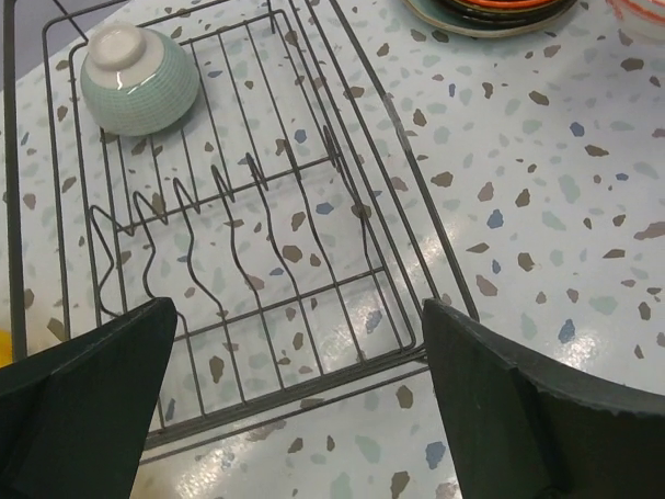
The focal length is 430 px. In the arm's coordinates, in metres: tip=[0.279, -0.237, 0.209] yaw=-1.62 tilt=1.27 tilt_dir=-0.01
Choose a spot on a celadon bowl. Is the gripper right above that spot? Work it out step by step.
Celadon bowl: pixel (140, 77)
Going straight down, the gripper lands at: (337, 374)
Offset right in the image ≈ -0.163 m
Offset up in the image ≈ 0.241 m
Image right, in the arm's axes = (cos(yaw), sin(yaw)) = (cos(-1.62), sin(-1.62)) = (-0.049, -0.999)
Image up, in the arm's axes = (-sin(yaw), cos(yaw)) = (0.999, -0.049)
Move = offset right * image right + offset up * image up = -0.163 * (-0.049, -0.999) + 0.241 * (0.999, -0.049) = (0.249, 0.151) m
New position = tip + move = (0.279, -0.237) + (0.249, 0.151) = (0.528, -0.086) m
Distance to move = sqrt(0.249^2 + 0.151^2) = 0.291 m
Lined up (within 0.02 m)? 0.291 >= 0.02, so no
